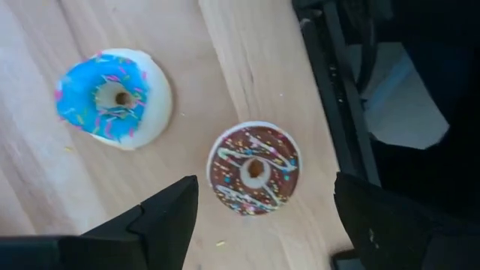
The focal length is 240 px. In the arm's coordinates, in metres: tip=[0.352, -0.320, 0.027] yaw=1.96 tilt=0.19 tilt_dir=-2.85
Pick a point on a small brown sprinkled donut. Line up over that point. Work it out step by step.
Small brown sprinkled donut: pixel (253, 169)
Spot straight below the gripper: (262, 173)
Offset right in the picture ≈ -0.004 m
Offset up in the picture ≈ 0.002 m
Picture right, in the arm's axes = (cos(yaw), sin(yaw)) = (cos(1.96), sin(1.96)) = (-0.379, 0.925)
Picture up, in the arm's axes = (-sin(yaw), cos(yaw)) = (-0.925, -0.379)
Move = offset right × picture right + offset up × picture up = -0.004 × (-0.379, 0.925) + 0.002 × (-0.925, -0.379) = (0.000, -0.004) m
New position = tip + move = (0.352, -0.320) + (0.000, -0.004) = (0.352, -0.324) m
Length of the move = √(0.000² + (-0.004)²) = 0.004 m
Lined up before the move (within 0.02 m)? 0.004 < 0.02, so yes
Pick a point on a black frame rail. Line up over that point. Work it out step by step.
Black frame rail: pixel (341, 97)
Spot straight below the gripper: (262, 173)
Offset right in the picture ≈ 0.044 m
Offset up in the picture ≈ 0.036 m
Picture right, in the arm's axes = (cos(yaw), sin(yaw)) = (cos(1.96), sin(1.96)) = (-0.379, 0.925)
Picture up, in the arm's axes = (-sin(yaw), cos(yaw)) = (-0.925, -0.379)
Move = offset right × picture right + offset up × picture up = 0.044 × (-0.379, 0.925) + 0.036 × (-0.925, -0.379) = (-0.050, 0.027) m
New position = tip + move = (0.352, -0.320) + (-0.050, 0.027) = (0.302, -0.293) m
Length of the move = √((-0.050)² + 0.027²) = 0.057 m
Lined up before the move (within 0.02 m)? 0.057 ≥ 0.02, so no
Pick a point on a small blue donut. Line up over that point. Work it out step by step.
Small blue donut: pixel (112, 97)
Spot straight below the gripper: (262, 173)
Offset right in the picture ≈ -0.076 m
Offset up in the picture ≈ 0.037 m
Picture right, in the arm's axes = (cos(yaw), sin(yaw)) = (cos(1.96), sin(1.96)) = (-0.379, 0.925)
Picture up, in the arm's axes = (-sin(yaw), cos(yaw)) = (-0.925, -0.379)
Move = offset right × picture right + offset up × picture up = -0.076 × (-0.379, 0.925) + 0.037 × (-0.925, -0.379) = (-0.005, -0.084) m
New position = tip + move = (0.352, -0.320) + (-0.005, -0.084) = (0.347, -0.404) m
Length of the move = √((-0.005)² + (-0.084)²) = 0.084 m
Lined up before the move (within 0.02 m)? 0.084 ≥ 0.02, so no
